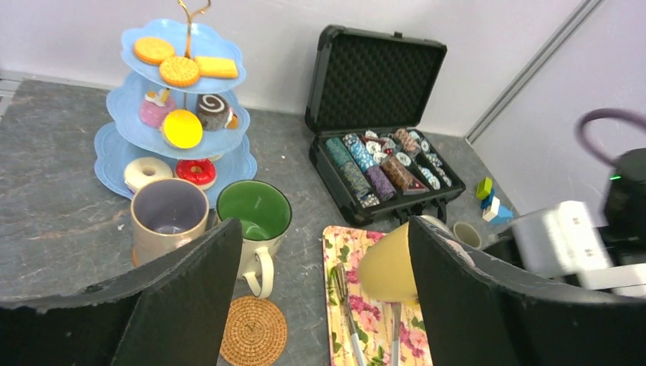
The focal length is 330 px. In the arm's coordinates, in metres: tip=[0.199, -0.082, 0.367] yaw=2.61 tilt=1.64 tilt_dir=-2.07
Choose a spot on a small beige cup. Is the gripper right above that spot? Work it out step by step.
Small beige cup: at (169, 206)
Going straight down, the gripper lands: below the image
Error right in the image ≈ -0.120 m
Error up in the image ≈ 0.195 m
Image right, in the arm's axes = (cos(yaw), sin(yaw)) = (cos(2.61), sin(2.61)) = (-0.862, 0.507)
Image up, in the arm's axes = (-sin(yaw), cos(yaw)) = (-0.507, -0.862)
Move = error right · image right + error up · image up = -0.120 · (-0.862, 0.507) + 0.195 · (-0.507, -0.862) = (0.005, -0.229) m
Goal = tip + move = (0.199, -0.082) + (0.005, -0.229) = (0.204, -0.311) m
Length of the move = √(0.005² + (-0.229)²) = 0.229 m
Lined up (within 0.02 m)? 0.229 ≥ 0.02, so no
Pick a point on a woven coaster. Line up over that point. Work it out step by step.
Woven coaster: at (254, 341)
Going straight down, the gripper lands: below the image
Error right in the image ≈ 0.031 m
Error up in the image ≈ 0.064 m
Image right, in the arm's axes = (cos(yaw), sin(yaw)) = (cos(2.61), sin(2.61)) = (-0.862, 0.507)
Image up, in the arm's axes = (-sin(yaw), cos(yaw)) = (-0.507, -0.862)
Move = error right · image right + error up · image up = 0.031 · (-0.862, 0.507) + 0.064 · (-0.507, -0.862) = (-0.059, -0.039) m
Goal = tip + move = (0.199, -0.082) + (-0.059, -0.039) = (0.140, -0.121) m
Length of the move = √((-0.059)² + (-0.039)²) = 0.071 m
Lined up already (within 0.02 m)? 0.071 ≥ 0.02, so no
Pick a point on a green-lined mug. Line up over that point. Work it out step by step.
Green-lined mug: at (252, 202)
Going straight down, the gripper lands: below the image
Error right in the image ≈ -0.013 m
Error up in the image ≈ 0.234 m
Image right, in the arm's axes = (cos(yaw), sin(yaw)) = (cos(2.61), sin(2.61)) = (-0.862, 0.507)
Image up, in the arm's axes = (-sin(yaw), cos(yaw)) = (-0.507, -0.862)
Move = error right · image right + error up · image up = -0.013 · (-0.862, 0.507) + 0.234 · (-0.507, -0.862) = (-0.107, -0.208) m
Goal = tip + move = (0.199, -0.082) + (-0.107, -0.208) = (0.092, -0.290) m
Length of the move = √((-0.107)² + (-0.208)²) = 0.234 m
Lined up already (within 0.02 m)? 0.234 ≥ 0.02, so no
